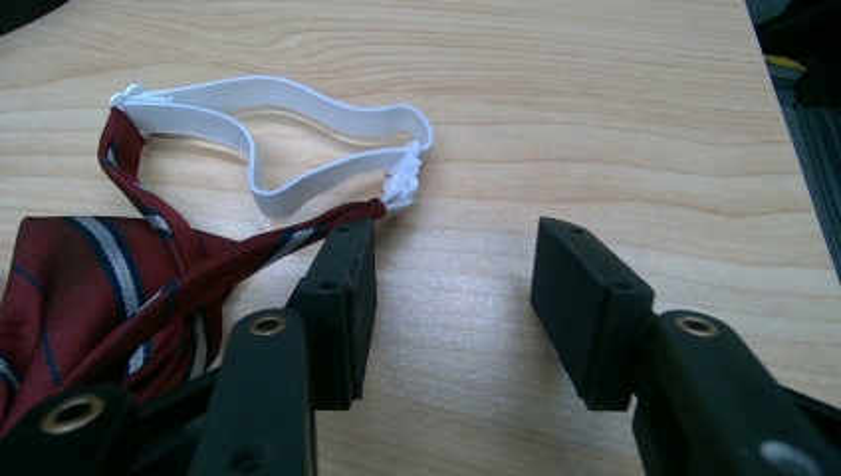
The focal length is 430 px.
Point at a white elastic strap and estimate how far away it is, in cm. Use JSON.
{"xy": [183, 112], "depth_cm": 12.9}
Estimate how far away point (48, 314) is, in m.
0.10
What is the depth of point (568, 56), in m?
0.16
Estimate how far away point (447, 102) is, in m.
0.15
